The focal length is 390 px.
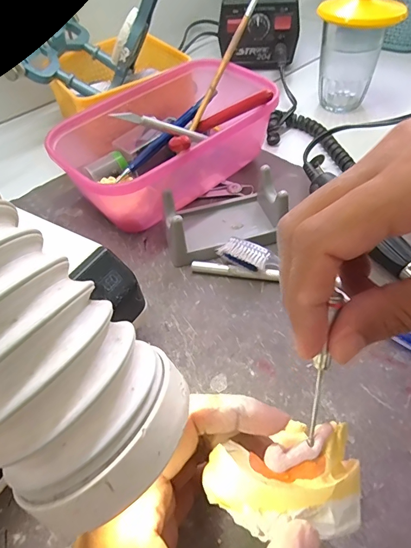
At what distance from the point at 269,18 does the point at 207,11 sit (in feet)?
0.671

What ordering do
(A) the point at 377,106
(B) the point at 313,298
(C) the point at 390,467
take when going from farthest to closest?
(A) the point at 377,106, (C) the point at 390,467, (B) the point at 313,298

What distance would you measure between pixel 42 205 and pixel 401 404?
1.086 ft

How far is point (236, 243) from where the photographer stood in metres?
0.292

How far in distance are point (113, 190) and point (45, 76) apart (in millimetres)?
203

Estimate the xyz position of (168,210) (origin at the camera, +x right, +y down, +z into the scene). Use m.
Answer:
(-0.029, -0.050, 0.306)

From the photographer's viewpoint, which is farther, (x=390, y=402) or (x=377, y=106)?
(x=377, y=106)

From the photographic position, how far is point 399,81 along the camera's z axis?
479 millimetres

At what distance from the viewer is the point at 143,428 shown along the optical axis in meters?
0.112

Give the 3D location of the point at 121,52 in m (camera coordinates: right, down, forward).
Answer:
(-0.081, -0.215, 0.377)

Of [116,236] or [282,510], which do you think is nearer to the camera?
[282,510]

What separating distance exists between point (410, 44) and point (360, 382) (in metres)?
0.520

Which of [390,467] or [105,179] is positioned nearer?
[390,467]

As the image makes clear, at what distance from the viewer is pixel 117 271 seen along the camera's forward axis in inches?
8.93

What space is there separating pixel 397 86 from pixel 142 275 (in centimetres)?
40.2

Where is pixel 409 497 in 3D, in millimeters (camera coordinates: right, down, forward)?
(102, 112, 195)

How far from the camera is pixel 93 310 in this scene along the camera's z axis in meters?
0.120

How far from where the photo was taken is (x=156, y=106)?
0.408 m

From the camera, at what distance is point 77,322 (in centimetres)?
11.2

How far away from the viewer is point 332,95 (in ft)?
1.434

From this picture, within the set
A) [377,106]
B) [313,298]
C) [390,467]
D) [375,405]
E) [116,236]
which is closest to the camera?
[313,298]

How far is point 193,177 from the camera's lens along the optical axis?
1.147 feet

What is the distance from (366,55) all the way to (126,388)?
43.8 cm
